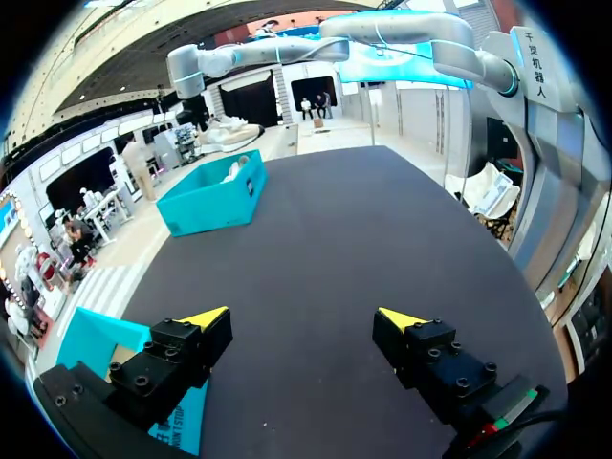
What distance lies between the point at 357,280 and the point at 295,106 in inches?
317.05

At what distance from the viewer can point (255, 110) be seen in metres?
6.643

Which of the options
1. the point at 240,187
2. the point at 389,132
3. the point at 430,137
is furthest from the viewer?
the point at 389,132

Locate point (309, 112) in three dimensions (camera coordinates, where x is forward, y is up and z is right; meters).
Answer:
(6.821, 4.731, 0.215)

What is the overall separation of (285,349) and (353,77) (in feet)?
5.643

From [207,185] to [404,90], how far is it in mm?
4885

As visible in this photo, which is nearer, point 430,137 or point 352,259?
point 352,259

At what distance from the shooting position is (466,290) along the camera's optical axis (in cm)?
27.1

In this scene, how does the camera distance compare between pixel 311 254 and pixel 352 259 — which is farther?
pixel 311 254

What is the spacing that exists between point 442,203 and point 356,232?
305 millimetres

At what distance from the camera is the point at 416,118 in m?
3.429

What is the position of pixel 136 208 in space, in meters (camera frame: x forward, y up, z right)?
(3.836, 0.656, -4.285)

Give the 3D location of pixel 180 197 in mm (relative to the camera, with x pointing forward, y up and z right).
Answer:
(503, 108, -359)

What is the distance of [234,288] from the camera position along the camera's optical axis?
0.383m

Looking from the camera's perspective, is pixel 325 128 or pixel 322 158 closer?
pixel 322 158

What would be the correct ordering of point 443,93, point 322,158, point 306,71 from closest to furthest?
point 322,158
point 443,93
point 306,71

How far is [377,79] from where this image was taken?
112.2 centimetres

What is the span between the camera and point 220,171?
82.0 cm

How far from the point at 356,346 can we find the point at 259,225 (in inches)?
16.06

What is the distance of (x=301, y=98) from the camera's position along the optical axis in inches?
253.79

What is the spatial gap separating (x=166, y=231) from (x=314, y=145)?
349.2cm

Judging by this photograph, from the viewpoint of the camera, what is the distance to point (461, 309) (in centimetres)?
24.8

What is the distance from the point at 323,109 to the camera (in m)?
6.784
